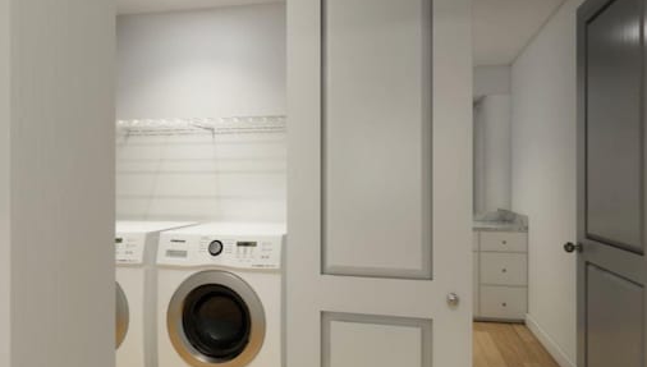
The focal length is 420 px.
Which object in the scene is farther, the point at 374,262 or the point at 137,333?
the point at 137,333

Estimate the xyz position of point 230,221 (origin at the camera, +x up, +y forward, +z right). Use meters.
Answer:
(-0.27, 3.00, -0.66)

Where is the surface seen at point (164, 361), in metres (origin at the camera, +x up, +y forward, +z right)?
(-0.99, 2.39, -0.89)

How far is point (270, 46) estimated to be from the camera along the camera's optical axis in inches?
116

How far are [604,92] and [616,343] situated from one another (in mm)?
1074

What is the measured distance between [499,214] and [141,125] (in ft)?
11.7

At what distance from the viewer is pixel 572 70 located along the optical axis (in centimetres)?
266

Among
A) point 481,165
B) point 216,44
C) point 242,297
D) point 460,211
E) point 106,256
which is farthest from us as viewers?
point 481,165

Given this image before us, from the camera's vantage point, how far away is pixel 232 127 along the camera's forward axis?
9.72 ft

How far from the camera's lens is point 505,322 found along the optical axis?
3.86 metres

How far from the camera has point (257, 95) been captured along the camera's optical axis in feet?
9.76

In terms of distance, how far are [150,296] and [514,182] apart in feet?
11.7

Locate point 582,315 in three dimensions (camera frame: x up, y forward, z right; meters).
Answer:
(-0.65, 2.04, 1.28)

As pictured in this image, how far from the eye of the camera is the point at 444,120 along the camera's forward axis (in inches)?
58.8

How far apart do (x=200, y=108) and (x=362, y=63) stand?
1829 mm

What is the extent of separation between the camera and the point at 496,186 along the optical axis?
14.6 ft

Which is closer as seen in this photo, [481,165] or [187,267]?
[187,267]

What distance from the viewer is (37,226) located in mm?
514

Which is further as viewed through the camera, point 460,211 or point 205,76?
point 205,76

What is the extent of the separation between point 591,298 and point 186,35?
3.02 metres

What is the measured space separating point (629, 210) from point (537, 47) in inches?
91.5

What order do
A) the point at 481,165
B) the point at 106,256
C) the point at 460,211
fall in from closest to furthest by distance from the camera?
the point at 106,256, the point at 460,211, the point at 481,165

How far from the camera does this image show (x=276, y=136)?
2.91 meters
